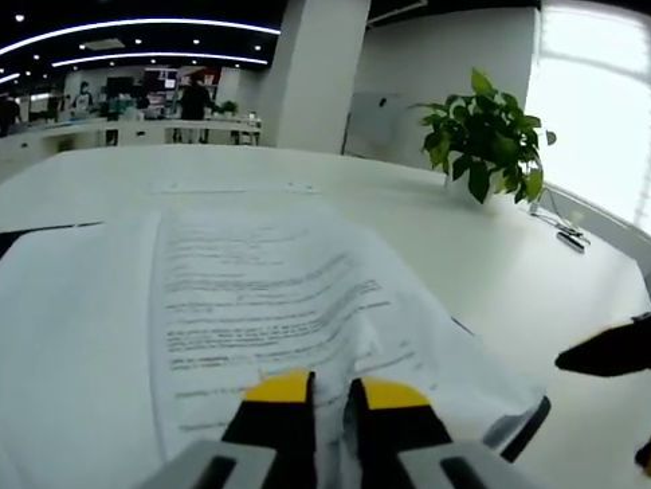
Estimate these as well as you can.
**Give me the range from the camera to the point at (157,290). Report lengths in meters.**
0.152m

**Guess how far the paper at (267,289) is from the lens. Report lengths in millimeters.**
177mm

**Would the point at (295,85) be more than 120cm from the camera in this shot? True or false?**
True

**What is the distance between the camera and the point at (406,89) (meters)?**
2.845m

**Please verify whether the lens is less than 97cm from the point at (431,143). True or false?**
True

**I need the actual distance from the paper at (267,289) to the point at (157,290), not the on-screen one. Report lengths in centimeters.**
7.2cm

